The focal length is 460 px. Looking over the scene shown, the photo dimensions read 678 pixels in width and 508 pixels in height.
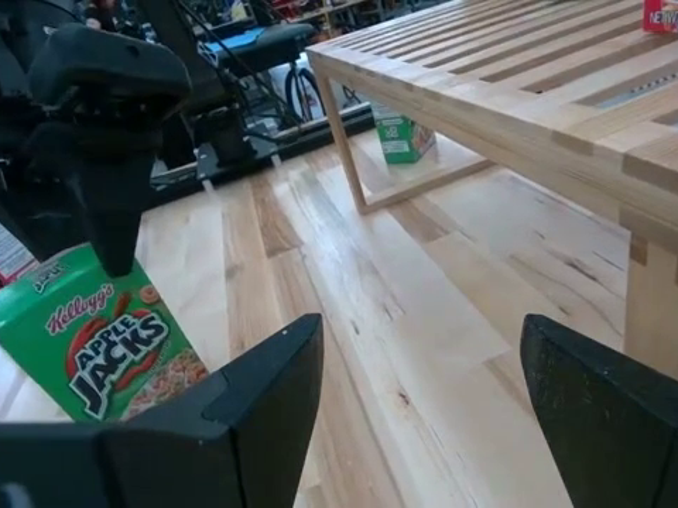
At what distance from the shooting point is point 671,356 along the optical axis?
0.345ft

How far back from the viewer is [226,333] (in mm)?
389

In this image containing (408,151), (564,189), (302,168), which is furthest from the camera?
(302,168)

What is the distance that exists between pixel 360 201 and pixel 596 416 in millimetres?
428

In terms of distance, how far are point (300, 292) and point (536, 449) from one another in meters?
0.236

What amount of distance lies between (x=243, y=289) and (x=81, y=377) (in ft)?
0.589

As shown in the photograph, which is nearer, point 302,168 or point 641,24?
point 641,24

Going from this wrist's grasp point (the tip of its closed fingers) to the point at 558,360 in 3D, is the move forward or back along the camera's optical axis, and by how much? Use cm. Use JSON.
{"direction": "back", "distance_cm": 2.5}

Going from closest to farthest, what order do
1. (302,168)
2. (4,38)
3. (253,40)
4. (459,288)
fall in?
(4,38), (459,288), (302,168), (253,40)

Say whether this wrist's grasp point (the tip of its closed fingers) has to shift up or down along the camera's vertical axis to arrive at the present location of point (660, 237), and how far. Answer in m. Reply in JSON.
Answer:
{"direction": "up", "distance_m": 0.023}

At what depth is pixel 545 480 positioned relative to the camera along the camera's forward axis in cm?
20.6

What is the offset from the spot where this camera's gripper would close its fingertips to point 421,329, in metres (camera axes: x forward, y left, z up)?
(0.212, -0.038, -0.034)

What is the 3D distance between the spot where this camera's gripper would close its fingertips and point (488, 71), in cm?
12.2

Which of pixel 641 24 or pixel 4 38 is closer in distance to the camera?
pixel 641 24

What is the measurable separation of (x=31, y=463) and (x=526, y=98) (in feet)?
0.485

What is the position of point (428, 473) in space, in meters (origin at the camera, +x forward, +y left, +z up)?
(0.230, -0.046, -0.113)

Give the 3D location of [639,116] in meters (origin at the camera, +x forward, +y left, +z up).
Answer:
(0.108, -0.076, 0.035)

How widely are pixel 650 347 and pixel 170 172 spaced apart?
0.741 metres

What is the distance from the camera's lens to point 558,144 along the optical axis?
4.52 inches

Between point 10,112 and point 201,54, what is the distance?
418 mm

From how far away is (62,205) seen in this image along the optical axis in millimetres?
298

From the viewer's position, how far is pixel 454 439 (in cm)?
24.0

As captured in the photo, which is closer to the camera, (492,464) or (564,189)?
(564,189)

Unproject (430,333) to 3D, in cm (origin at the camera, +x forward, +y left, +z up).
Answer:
(31.3, -6.4, -5.6)

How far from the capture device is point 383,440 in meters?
0.255

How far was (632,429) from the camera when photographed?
0.061 meters

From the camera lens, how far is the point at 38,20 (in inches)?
10.76
